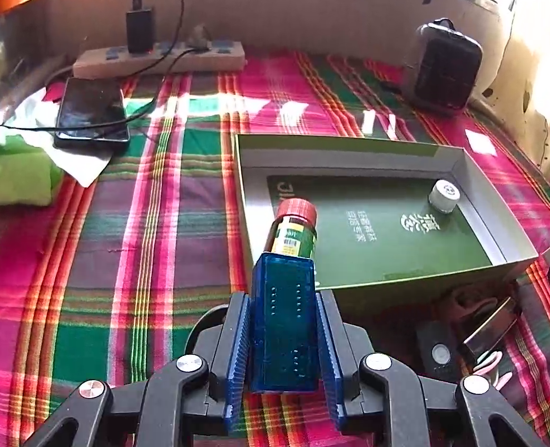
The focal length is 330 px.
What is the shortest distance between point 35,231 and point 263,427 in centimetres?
21.5

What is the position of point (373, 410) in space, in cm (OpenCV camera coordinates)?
(2.3, 4.4, 6.5)

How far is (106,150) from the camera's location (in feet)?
0.876

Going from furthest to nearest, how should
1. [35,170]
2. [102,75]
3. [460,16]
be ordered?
[460,16] → [102,75] → [35,170]

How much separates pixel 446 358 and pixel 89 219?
0.866ft

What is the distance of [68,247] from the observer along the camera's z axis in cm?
20.2

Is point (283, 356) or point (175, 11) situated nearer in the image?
point (283, 356)

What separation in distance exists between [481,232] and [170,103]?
0.362 m

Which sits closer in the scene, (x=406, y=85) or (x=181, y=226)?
(x=181, y=226)

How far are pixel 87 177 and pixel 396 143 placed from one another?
0.895 feet

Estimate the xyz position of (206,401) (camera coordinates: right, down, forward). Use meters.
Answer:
(-0.017, 0.044, 0.071)

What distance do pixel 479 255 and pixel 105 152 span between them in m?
0.352

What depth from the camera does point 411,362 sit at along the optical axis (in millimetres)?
180

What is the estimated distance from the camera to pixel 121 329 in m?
0.171

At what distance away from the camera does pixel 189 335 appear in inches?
6.49

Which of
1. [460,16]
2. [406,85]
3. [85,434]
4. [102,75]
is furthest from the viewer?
[460,16]

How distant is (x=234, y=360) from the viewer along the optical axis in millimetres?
84

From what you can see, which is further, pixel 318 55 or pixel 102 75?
pixel 318 55

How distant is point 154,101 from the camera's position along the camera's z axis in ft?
1.129

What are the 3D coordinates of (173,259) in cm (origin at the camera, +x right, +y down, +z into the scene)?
(-6.8, 2.4, 21.0)

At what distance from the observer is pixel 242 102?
36.3cm

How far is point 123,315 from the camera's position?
178 mm

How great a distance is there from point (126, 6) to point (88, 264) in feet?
1.586
